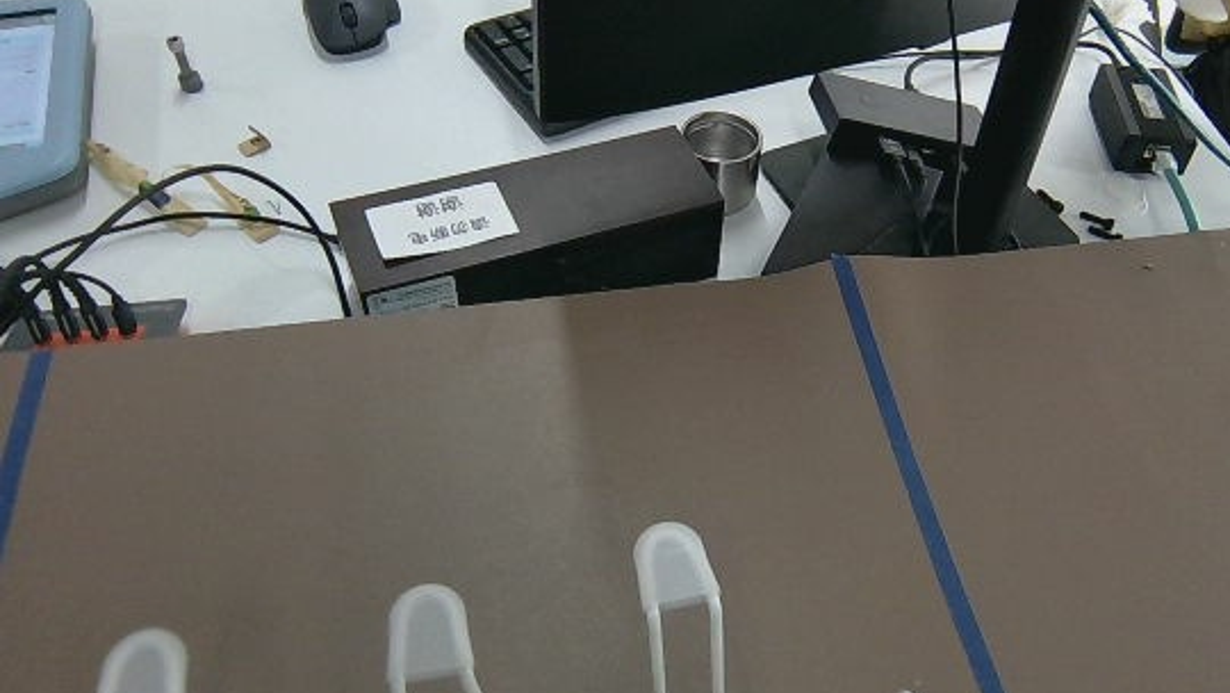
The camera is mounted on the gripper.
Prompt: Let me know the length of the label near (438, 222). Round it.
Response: Roughly 8cm.

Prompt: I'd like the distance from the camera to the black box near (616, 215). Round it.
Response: Roughly 64cm.

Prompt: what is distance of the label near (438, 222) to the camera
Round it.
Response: Roughly 63cm.

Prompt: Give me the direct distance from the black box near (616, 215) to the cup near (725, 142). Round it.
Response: Roughly 13cm.

